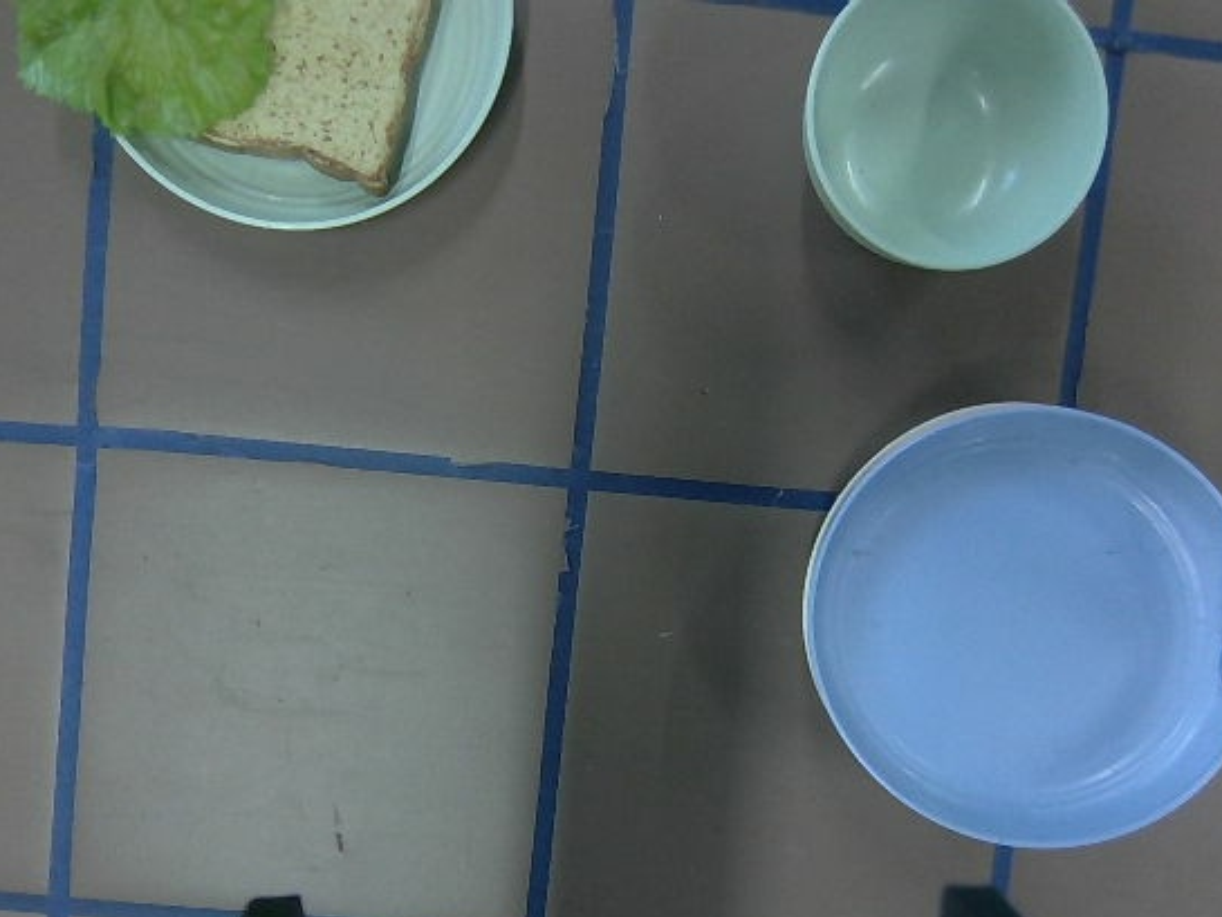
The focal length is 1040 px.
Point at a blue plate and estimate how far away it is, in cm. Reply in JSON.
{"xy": [1034, 617], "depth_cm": 52.3}
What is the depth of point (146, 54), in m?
0.46
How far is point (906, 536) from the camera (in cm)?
51.4
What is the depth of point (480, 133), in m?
0.50
